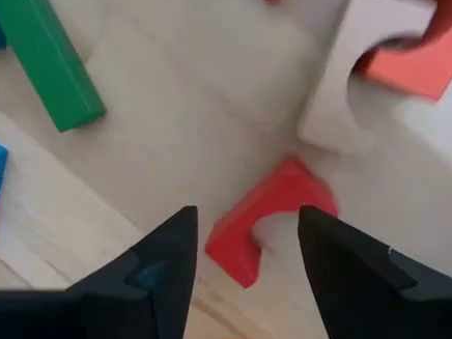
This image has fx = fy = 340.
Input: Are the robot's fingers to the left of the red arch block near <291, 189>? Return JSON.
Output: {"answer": true}
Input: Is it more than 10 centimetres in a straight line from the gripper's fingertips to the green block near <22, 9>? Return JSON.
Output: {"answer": true}
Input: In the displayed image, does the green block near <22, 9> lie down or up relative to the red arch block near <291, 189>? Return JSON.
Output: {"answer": "up"}
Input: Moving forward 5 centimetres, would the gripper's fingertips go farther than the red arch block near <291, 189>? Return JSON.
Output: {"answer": true}
